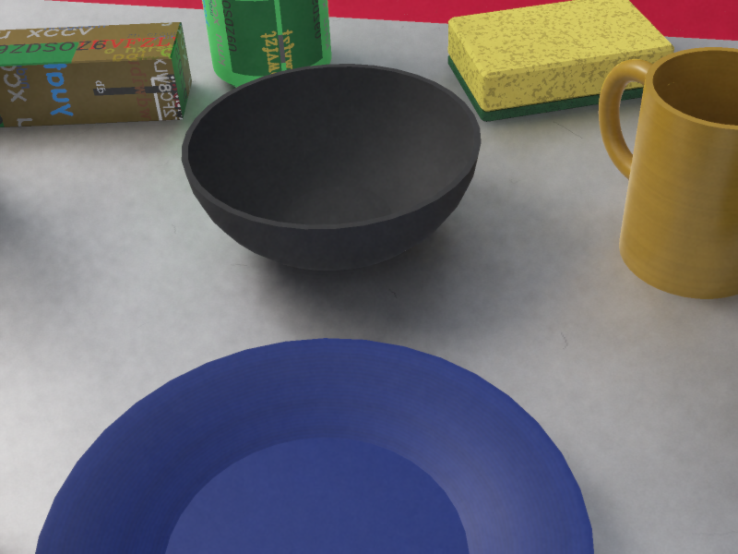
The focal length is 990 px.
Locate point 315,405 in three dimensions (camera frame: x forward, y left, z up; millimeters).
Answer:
(383, 21, -50)

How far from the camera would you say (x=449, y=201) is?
1.385 feet

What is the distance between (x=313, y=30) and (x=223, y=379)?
10.01 inches

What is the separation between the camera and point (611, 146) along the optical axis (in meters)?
0.474

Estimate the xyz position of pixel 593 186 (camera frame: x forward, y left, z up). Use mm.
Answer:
(499, -113, 45)

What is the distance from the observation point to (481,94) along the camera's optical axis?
540 millimetres

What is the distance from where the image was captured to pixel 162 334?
0.430m

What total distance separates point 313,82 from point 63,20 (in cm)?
25.1

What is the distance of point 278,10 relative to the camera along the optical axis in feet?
1.783

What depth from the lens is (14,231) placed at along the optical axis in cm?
49.1

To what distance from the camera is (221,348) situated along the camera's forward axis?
1.384ft

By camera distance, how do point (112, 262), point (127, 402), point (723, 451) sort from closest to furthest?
point (723, 451)
point (127, 402)
point (112, 262)

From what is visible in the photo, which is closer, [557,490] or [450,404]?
[557,490]

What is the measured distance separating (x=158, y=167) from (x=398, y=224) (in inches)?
6.97

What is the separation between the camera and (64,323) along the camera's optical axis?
43.8 centimetres

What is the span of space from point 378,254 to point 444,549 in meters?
0.134

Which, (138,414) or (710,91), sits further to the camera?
(710,91)
